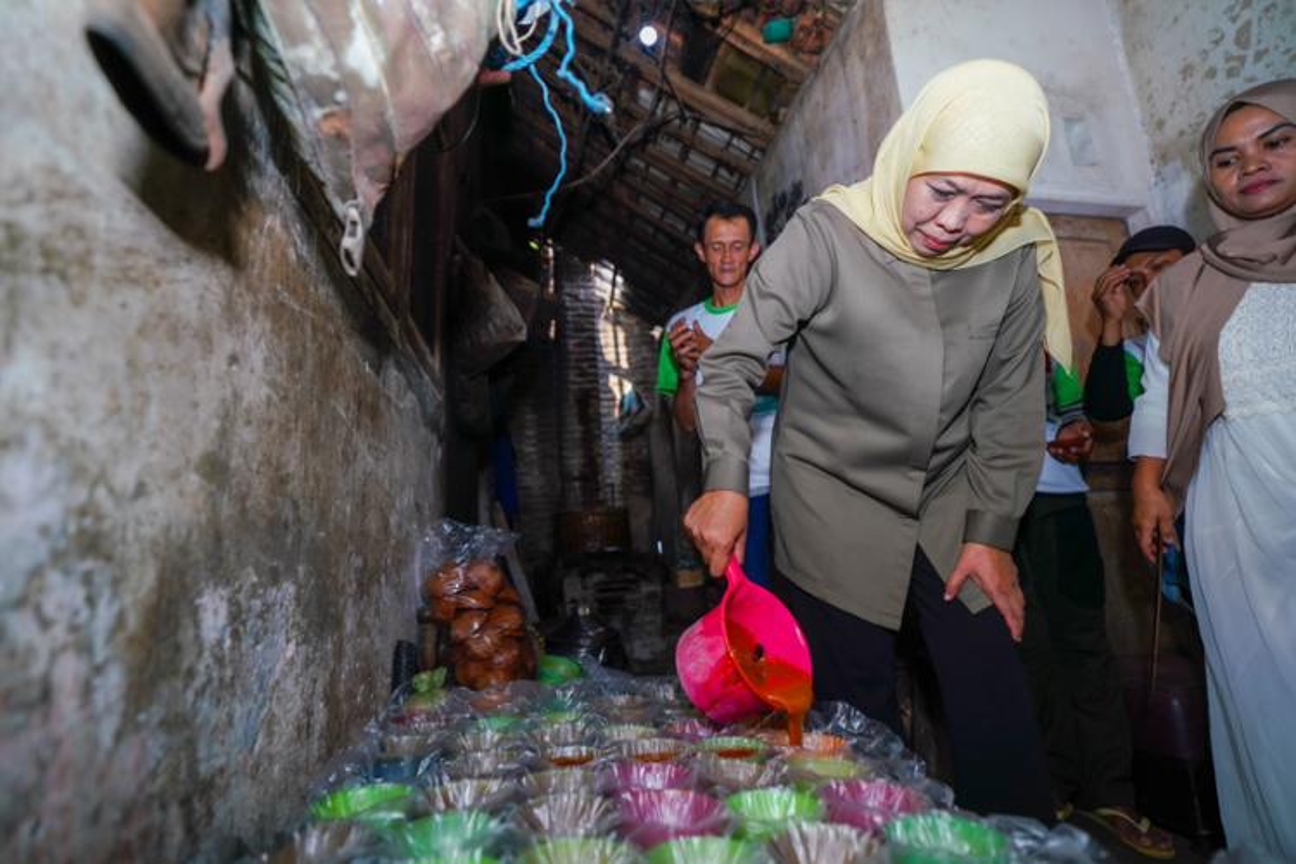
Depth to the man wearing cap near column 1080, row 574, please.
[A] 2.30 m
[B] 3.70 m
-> [A]
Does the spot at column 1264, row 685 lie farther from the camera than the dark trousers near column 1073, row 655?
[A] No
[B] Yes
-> [A]
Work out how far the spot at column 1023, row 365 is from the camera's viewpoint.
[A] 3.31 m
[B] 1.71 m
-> [B]
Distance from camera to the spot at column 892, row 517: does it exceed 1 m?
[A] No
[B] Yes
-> [B]
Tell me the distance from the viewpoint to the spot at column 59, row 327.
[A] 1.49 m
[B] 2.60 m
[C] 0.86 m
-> [C]
